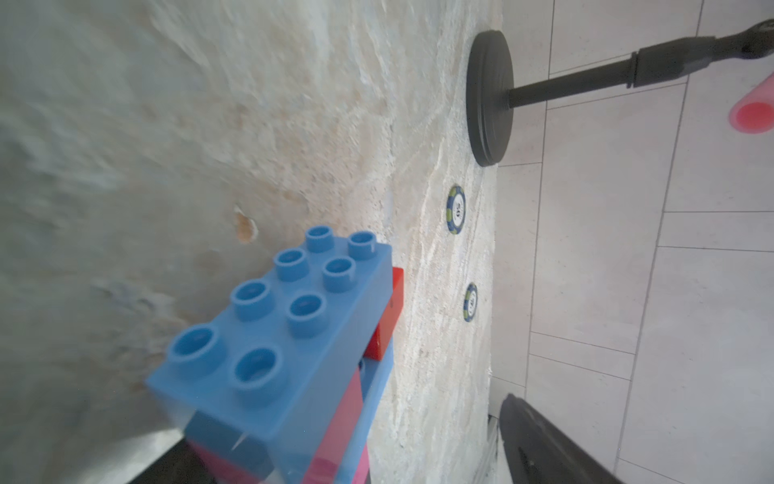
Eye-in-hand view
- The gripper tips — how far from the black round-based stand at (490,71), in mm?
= 279
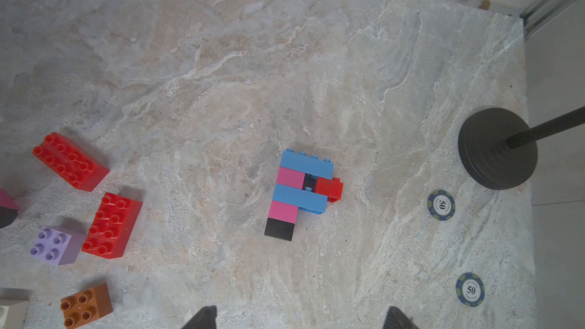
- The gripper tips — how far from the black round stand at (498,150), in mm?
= 367
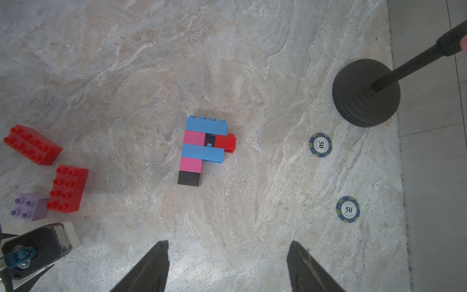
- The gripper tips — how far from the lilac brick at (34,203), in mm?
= 321
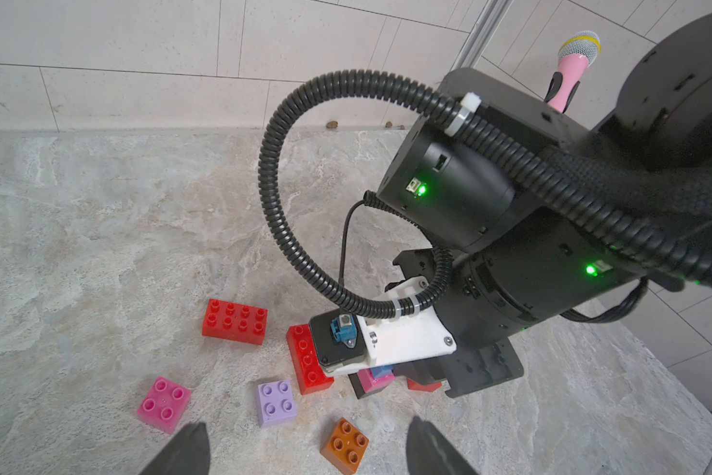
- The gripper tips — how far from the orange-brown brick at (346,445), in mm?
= 224
